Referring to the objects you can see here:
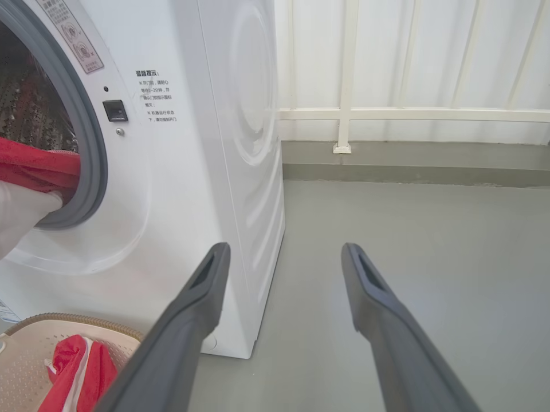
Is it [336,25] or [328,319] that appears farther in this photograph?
[336,25]

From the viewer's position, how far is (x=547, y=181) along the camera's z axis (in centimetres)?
86.1

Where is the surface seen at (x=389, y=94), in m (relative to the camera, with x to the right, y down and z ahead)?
(0.388, -0.377, 0.942)

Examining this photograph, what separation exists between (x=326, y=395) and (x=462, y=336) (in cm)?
27.2

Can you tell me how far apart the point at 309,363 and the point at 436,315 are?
0.27 metres

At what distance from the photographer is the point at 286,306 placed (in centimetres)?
58.8

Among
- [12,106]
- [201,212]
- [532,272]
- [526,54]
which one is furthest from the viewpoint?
[526,54]

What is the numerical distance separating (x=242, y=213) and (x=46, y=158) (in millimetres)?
245

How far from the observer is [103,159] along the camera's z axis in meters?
0.32

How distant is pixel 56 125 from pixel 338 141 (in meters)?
0.80

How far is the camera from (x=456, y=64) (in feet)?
2.86

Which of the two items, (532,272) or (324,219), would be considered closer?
(532,272)

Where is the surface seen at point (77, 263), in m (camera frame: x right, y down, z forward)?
(-0.302, 0.089, 0.428)

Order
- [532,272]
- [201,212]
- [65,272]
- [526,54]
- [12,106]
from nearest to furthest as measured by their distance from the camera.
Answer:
1. [201,212]
2. [65,272]
3. [12,106]
4. [532,272]
5. [526,54]

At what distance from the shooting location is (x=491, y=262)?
0.64m

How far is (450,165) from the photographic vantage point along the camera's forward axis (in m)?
0.91

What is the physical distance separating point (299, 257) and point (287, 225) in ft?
0.46

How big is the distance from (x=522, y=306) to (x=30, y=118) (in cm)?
105.7

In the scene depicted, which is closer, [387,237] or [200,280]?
[200,280]

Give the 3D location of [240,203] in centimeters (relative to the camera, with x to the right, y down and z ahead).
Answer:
(-4.7, -0.3, 39.0)

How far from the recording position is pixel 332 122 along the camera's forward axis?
1015 millimetres

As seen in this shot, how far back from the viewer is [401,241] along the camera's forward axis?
0.73 m

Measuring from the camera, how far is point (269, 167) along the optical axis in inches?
21.57
